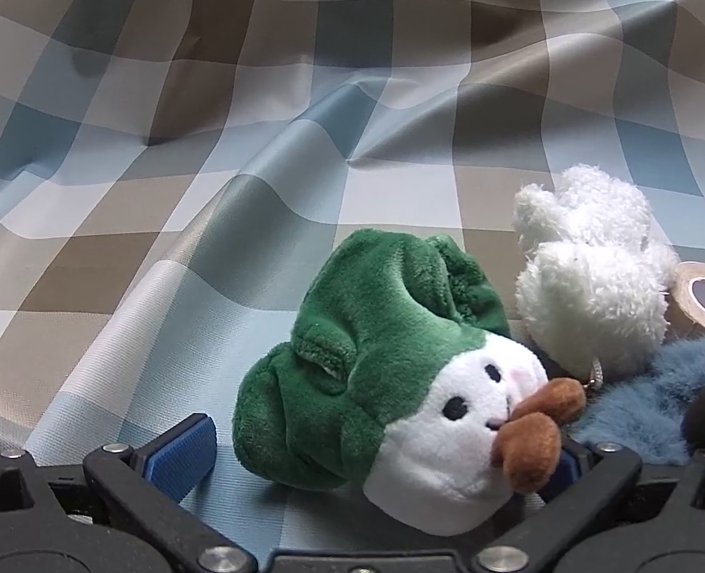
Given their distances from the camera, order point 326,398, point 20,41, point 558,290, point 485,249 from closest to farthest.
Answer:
point 326,398, point 558,290, point 485,249, point 20,41

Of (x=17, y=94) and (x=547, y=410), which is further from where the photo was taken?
(x=17, y=94)

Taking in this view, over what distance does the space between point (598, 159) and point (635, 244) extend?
14.6 cm

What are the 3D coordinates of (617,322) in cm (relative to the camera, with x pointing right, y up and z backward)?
(8.2, -1.0, -13.0)

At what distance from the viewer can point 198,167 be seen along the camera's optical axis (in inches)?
11.54

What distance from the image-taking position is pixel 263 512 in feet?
0.420

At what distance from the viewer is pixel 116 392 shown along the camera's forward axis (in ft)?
0.467

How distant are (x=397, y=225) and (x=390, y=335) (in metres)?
0.132

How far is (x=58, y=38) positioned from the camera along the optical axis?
0.298 m

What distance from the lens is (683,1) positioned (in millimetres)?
276

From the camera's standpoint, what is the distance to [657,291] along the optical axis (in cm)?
13.8

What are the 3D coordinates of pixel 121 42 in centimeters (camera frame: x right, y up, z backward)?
(-18.9, 20.0, -31.8)

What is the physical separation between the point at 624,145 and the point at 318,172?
21.4 cm

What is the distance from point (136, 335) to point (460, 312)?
11.0 centimetres

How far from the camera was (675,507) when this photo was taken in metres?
0.060

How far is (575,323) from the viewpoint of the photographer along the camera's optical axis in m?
0.135

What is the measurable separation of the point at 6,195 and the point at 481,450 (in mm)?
322

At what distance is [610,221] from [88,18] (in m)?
0.405

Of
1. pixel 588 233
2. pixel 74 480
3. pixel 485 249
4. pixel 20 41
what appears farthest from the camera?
pixel 20 41

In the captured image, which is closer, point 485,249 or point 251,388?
point 251,388

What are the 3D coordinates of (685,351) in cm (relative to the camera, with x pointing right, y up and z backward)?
(10.0, -1.9, -11.7)

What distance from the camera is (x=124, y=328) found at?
15.3 centimetres

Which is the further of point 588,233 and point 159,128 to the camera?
point 159,128
